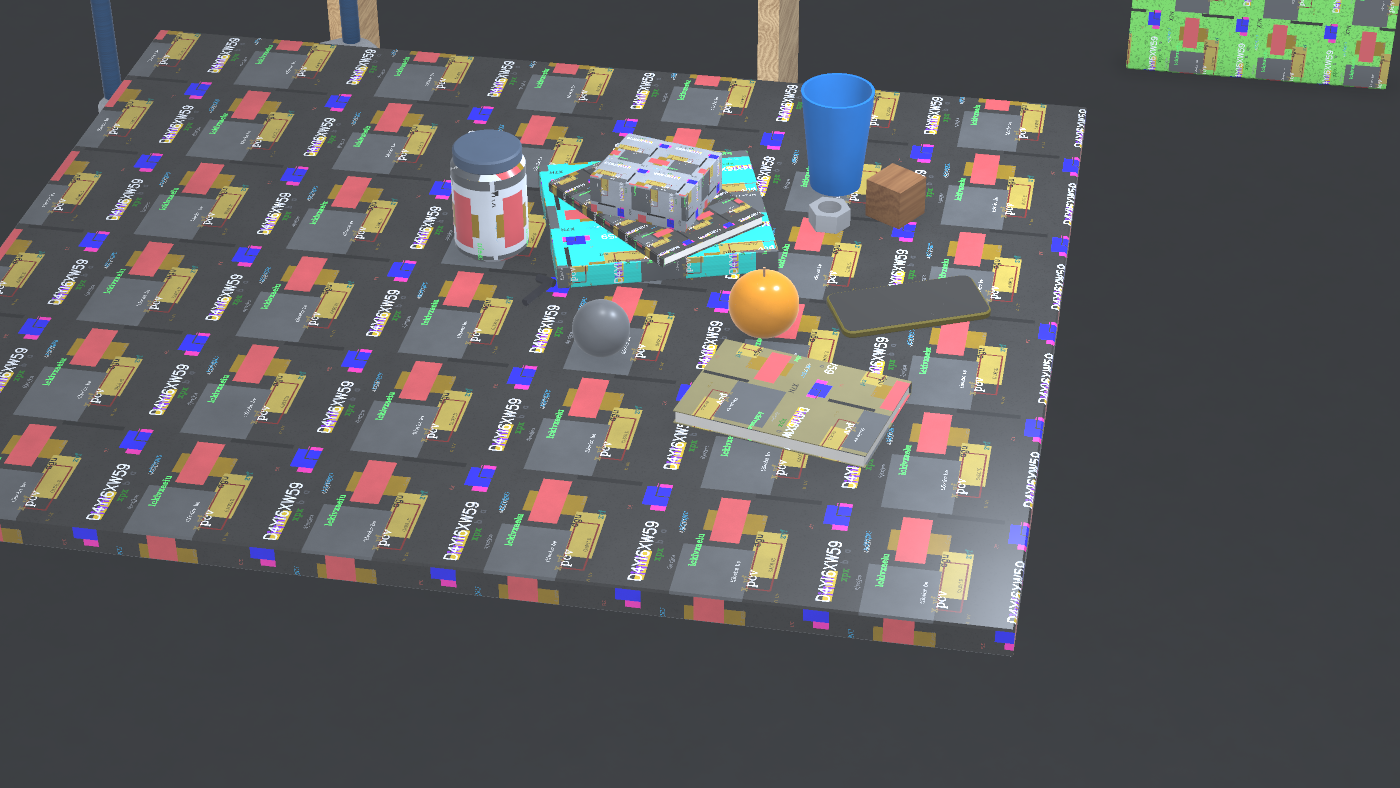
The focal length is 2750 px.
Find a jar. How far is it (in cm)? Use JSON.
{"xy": [489, 195], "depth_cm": 278.1}
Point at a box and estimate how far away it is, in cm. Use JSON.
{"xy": [656, 182], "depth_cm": 280.7}
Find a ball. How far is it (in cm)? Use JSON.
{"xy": [601, 328], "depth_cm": 265.2}
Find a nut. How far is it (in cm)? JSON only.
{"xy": [829, 215], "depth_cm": 286.8}
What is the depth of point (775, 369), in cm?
264.6
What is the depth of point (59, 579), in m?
3.894
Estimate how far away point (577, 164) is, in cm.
294.7
